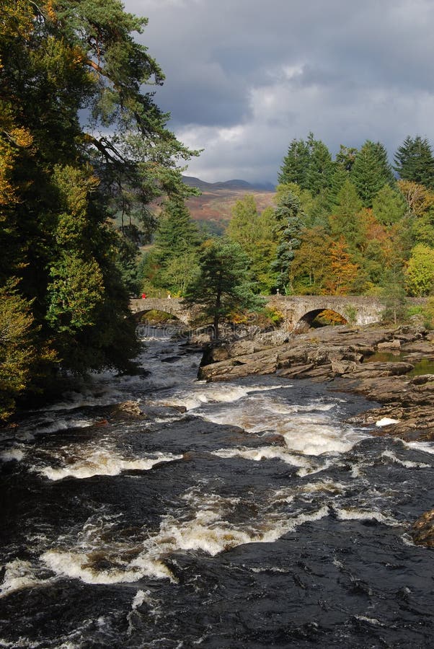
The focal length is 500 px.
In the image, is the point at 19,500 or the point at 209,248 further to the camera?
the point at 209,248

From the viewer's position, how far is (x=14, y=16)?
1936 centimetres

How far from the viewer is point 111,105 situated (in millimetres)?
27844

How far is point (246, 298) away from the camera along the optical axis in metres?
44.9

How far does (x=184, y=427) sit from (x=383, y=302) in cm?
4085

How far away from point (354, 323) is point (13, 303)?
1859 inches

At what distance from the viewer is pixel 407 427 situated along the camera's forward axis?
21.4 meters

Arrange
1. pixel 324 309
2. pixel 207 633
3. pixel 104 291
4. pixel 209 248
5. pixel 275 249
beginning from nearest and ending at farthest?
pixel 207 633
pixel 104 291
pixel 209 248
pixel 324 309
pixel 275 249

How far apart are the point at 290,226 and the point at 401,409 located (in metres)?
54.6

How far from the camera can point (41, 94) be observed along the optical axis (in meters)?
23.1

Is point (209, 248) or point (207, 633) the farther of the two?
point (209, 248)

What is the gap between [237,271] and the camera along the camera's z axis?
146 ft

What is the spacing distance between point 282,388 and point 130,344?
33.8 ft

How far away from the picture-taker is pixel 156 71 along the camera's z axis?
97.0 ft

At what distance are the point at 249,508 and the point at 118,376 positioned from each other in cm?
2455

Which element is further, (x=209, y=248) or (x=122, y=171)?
(x=209, y=248)

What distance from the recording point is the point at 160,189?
2867 cm

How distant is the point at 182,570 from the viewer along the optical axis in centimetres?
1129

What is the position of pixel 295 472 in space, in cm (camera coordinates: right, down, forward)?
(268, 508, 1706)

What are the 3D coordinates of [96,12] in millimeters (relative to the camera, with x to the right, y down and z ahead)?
(-6344, -16381, 26125)

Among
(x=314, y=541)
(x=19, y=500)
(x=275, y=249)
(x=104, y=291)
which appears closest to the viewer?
(x=314, y=541)

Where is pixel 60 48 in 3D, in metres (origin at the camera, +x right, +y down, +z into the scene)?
(-7.22, -12.76, 23.02)

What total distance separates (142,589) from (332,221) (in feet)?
246
